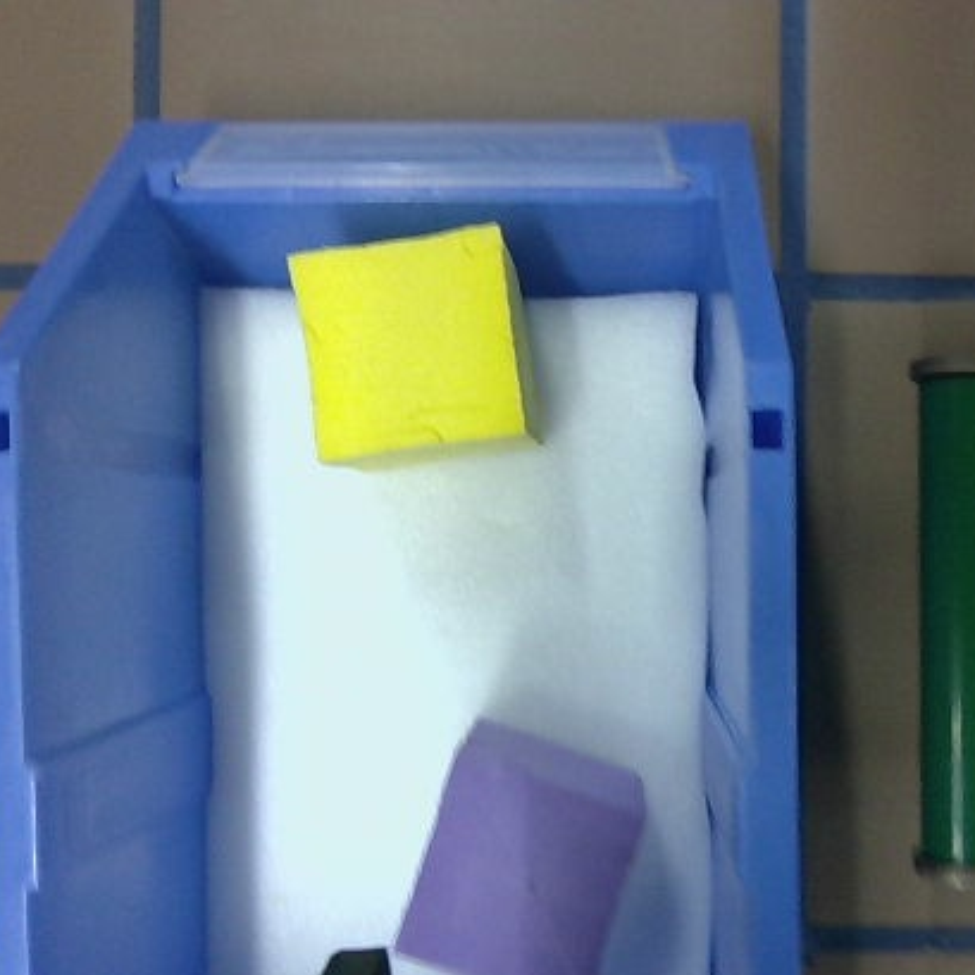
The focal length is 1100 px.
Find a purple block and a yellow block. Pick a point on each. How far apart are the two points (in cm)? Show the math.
Purple block: pixel (523, 866), depth ≈ 32.8 cm
Yellow block: pixel (411, 342), depth ≈ 31.9 cm
Gap in the image plane ≈ 15.7 cm
Depth gap = 32.8 - 31.9 = 0.9 cm
Distance = √(gap in the image plane² + depth gap²) = √(15.7² + 0.9²) = 15.7 cm
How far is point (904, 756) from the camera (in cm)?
40.8
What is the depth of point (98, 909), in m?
0.303
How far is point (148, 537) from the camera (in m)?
0.339
